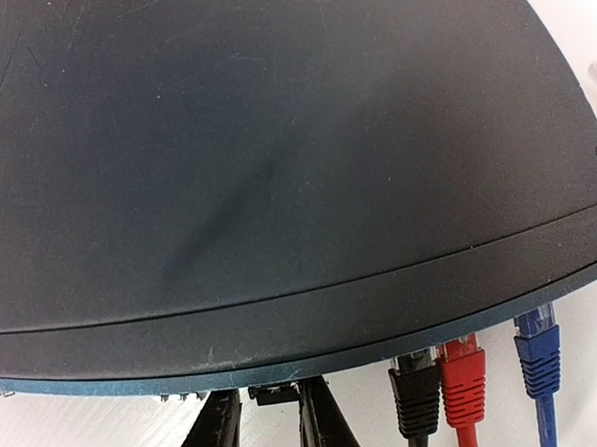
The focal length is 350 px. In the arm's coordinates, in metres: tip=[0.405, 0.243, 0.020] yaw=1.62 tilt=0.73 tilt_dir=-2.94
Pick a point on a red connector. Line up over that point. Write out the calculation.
Red connector: pixel (462, 359)
Spot straight below the gripper: (267, 388)
Offset right in the image ≈ 0.055 m
Offset up in the image ≈ 0.006 m
Image right, in the arm's axes = (cos(yaw), sin(yaw)) = (cos(1.62), sin(1.62)) = (-0.049, 0.999)
Image up, in the arm's axes = (-sin(yaw), cos(yaw)) = (-0.999, -0.049)
Move = offset right * image right + offset up * image up = 0.055 * (-0.049, 0.999) + 0.006 * (-0.999, -0.049) = (-0.009, 0.055) m
Target = tip + move = (0.405, 0.243) + (-0.009, 0.055) = (0.396, 0.298) m
Distance to move = sqrt((-0.009)^2 + 0.055^2) = 0.056 m
Lined up before the move (within 0.02 m)? 0.056 >= 0.02, so no
